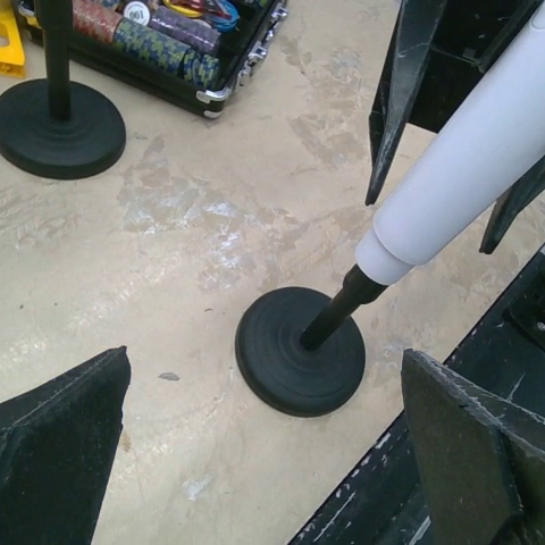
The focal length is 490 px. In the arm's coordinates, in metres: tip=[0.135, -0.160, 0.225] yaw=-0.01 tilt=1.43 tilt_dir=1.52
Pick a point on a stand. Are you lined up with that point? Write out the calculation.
Stand: pixel (58, 131)
Going straight down, the gripper lands at: (173, 483)
Offset right in the image ≈ -0.136 m
Offset up in the image ≈ 0.269 m
Image right, in the arm's axes = (cos(yaw), sin(yaw)) = (cos(-0.01), sin(-0.01)) = (1.000, -0.010)
Image up, in the arm's axes = (-sin(yaw), cos(yaw)) = (0.010, 1.000)
Move = offset right · image right + offset up · image up = -0.136 · (1.000, -0.010) + 0.269 · (0.010, 1.000) = (-0.133, 0.270) m
Goal = tip + move = (0.135, -0.160) + (-0.133, 0.270) = (0.002, 0.110) m
Distance to move = √((-0.133)² + 0.270²) = 0.301 m
Lined up (within 0.02 m)? 0.301 ≥ 0.02, so no
